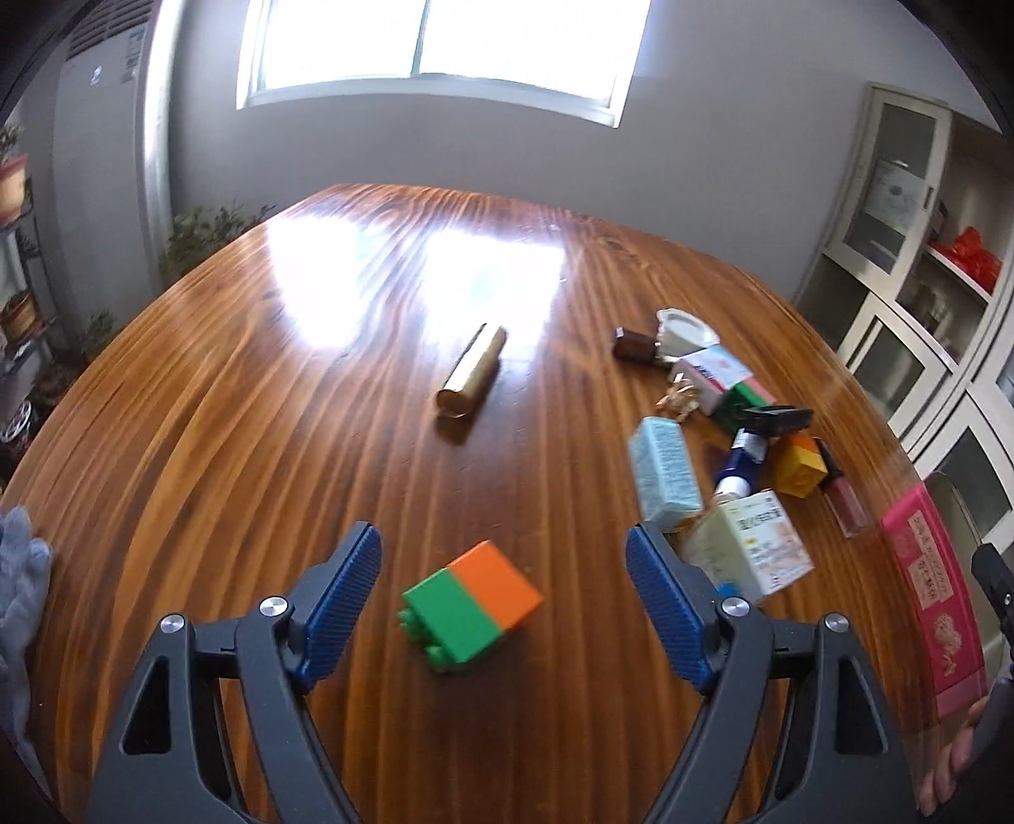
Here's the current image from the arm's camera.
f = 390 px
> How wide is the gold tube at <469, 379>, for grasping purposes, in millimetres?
Approx. 23 mm
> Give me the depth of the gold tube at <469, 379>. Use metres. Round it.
Approx. 0.22 m
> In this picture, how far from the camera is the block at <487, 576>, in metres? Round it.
Approx. 0.13 m
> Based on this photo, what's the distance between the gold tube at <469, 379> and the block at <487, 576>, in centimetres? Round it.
Approx. 12 cm
